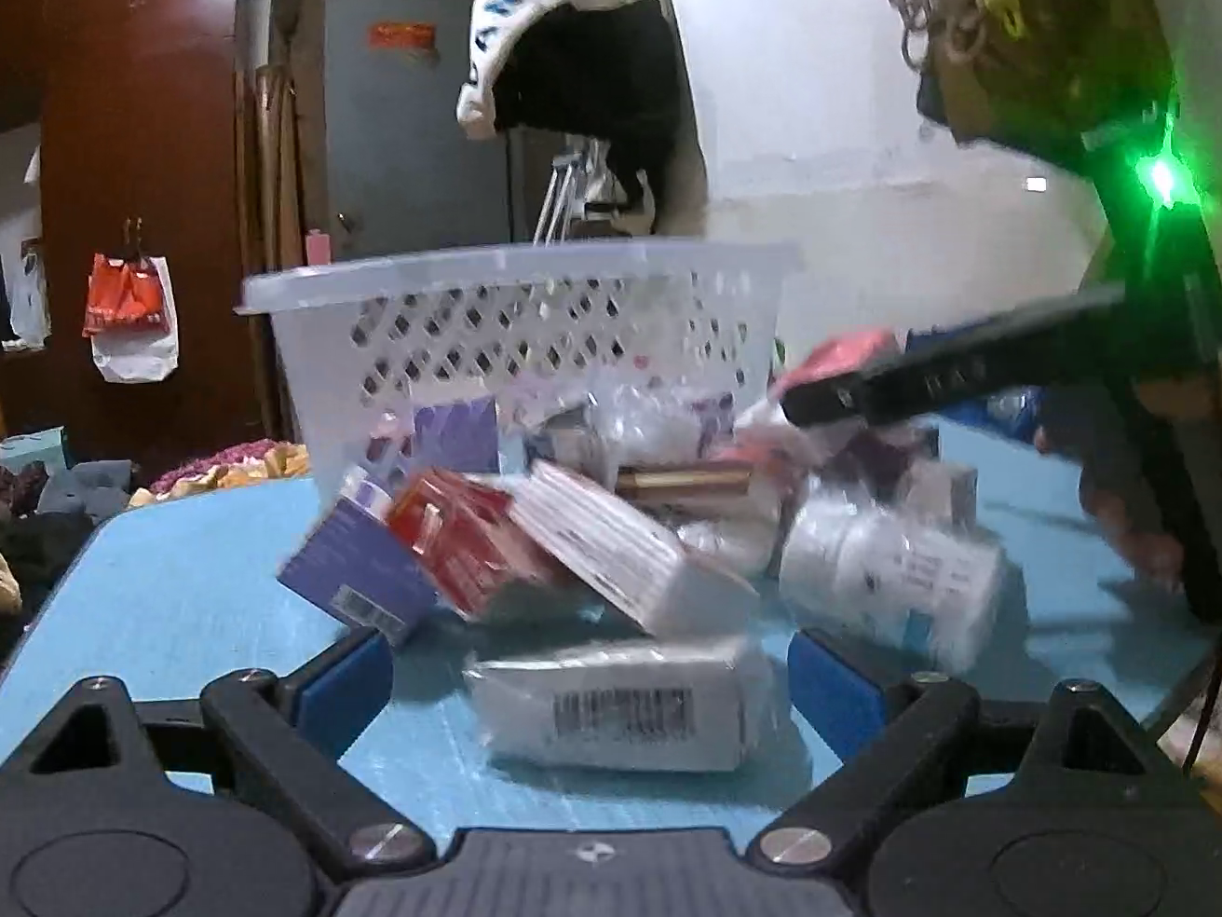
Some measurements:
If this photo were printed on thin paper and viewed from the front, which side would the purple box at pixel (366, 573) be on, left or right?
Left.
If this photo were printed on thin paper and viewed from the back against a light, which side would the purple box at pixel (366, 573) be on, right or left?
Right.
